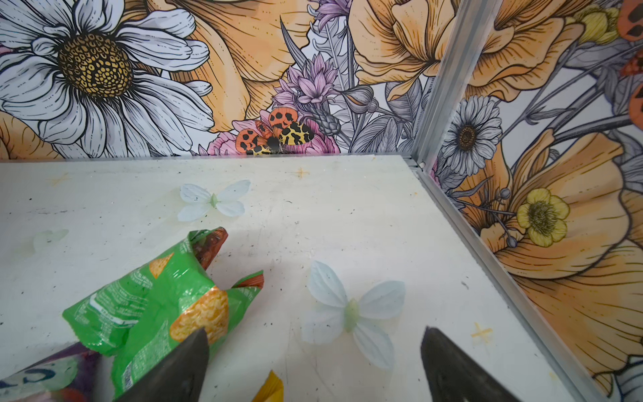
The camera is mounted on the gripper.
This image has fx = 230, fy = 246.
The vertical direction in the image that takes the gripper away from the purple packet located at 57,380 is up.
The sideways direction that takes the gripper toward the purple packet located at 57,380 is left.
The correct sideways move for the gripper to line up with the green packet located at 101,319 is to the left.
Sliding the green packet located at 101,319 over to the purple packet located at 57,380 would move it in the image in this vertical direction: down.
